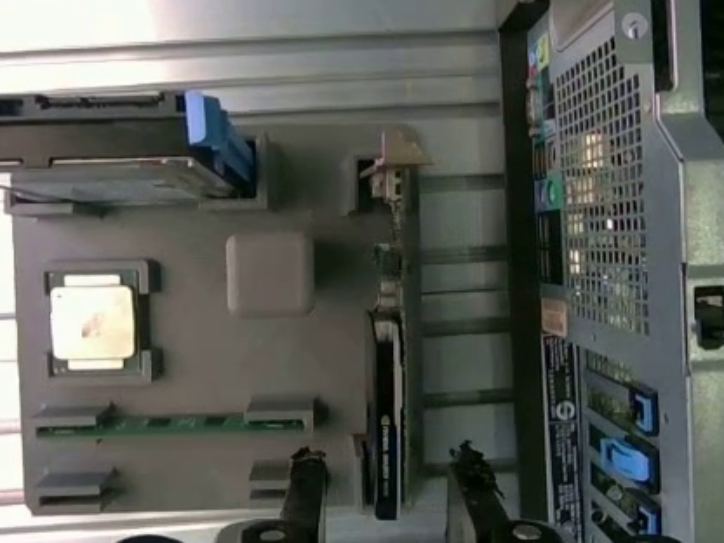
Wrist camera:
Would the thin dark card at 392,368 be more than 19 cm from the camera in this shot?
Yep.
Distance of the tray at 206,352 from the lens?
Roughly 36.8 cm.
Where along the depth axis is pixel 93,4, counting from the camera?
36.8 cm.
